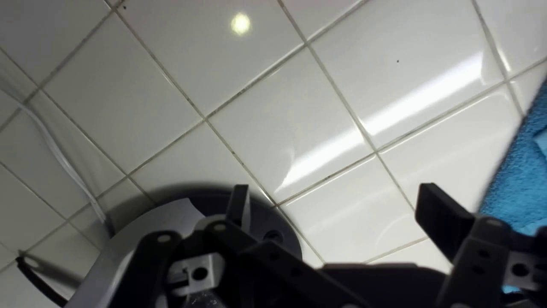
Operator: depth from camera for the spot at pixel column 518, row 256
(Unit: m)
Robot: approximately 0.110 m
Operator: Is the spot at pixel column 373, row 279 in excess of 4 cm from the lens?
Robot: yes
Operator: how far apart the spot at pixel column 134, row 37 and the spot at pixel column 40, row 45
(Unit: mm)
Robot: approximately 88 mm
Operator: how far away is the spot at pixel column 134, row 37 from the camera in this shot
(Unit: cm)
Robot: approximately 26.0 cm
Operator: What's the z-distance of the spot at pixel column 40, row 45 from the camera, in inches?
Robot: approximately 10.7 in
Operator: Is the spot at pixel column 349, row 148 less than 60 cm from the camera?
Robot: yes
